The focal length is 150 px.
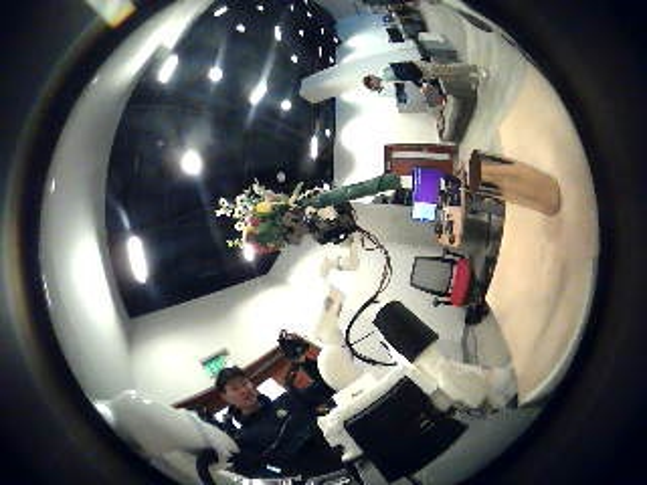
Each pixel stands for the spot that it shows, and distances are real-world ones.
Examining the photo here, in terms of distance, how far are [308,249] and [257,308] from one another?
4.636ft

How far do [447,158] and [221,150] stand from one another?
4.683 metres

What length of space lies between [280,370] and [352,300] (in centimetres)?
133.5

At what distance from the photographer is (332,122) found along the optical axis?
12.661 ft

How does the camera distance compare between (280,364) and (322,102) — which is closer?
(280,364)

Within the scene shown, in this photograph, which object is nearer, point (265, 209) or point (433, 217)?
point (265, 209)

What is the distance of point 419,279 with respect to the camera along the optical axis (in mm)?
1690

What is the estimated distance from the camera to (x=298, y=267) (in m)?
2.818

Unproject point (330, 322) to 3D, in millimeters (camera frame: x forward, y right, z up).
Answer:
(473, 39, -278)

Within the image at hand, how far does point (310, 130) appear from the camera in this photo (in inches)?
149.72

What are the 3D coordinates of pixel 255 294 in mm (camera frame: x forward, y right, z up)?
(2411, -1073, -934)

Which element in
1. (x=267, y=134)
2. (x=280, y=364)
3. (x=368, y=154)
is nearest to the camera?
(x=280, y=364)

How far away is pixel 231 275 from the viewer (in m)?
2.675

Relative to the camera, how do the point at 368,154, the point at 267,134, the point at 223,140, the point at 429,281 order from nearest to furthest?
the point at 429,281 → the point at 223,140 → the point at 267,134 → the point at 368,154

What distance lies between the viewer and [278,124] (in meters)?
2.971

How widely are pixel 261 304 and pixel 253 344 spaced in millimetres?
777

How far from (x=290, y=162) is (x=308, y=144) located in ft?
3.086

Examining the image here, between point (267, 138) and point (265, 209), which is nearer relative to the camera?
point (265, 209)

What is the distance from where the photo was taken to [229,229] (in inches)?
101.04

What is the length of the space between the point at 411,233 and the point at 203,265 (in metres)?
3.507

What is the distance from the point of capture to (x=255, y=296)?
236.5 cm

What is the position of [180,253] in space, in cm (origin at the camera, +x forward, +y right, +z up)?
(190.9, -220.3, -23.0)

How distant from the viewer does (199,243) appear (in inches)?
84.63
